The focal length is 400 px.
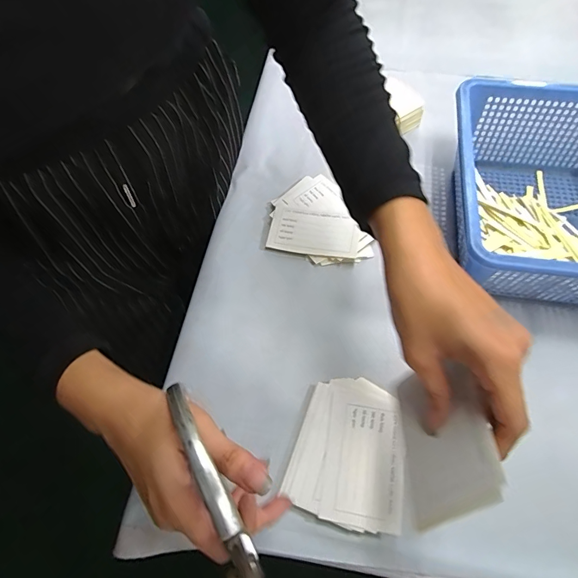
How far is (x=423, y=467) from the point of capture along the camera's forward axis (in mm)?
255

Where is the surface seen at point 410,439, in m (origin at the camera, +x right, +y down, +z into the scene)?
(0.085, 0.105, 0.278)

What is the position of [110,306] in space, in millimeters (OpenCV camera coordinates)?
(-210, 20, 468)

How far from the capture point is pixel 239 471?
225 mm

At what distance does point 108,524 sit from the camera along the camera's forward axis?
2.624ft

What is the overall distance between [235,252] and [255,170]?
12.6 centimetres

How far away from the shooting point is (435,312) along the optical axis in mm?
226

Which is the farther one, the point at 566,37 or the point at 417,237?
the point at 566,37

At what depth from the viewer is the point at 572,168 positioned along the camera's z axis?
0.49 meters

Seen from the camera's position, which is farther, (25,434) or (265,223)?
(25,434)

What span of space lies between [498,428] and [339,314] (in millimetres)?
220

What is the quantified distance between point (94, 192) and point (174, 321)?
8.74 inches

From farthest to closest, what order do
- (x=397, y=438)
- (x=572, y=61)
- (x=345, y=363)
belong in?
(x=572, y=61) → (x=345, y=363) → (x=397, y=438)

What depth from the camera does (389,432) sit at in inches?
13.88

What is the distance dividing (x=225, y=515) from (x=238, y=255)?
29.9 centimetres

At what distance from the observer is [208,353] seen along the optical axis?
40.6 cm

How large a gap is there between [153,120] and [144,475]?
0.928 ft

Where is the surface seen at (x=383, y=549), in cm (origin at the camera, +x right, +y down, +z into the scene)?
(7.7, 21.1, 32.2)

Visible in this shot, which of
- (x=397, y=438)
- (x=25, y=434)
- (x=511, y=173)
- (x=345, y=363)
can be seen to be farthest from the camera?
(x=25, y=434)

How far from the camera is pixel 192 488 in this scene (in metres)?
0.23

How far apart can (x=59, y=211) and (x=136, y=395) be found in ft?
0.67

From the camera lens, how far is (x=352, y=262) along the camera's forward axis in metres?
0.45

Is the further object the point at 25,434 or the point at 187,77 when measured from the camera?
the point at 25,434
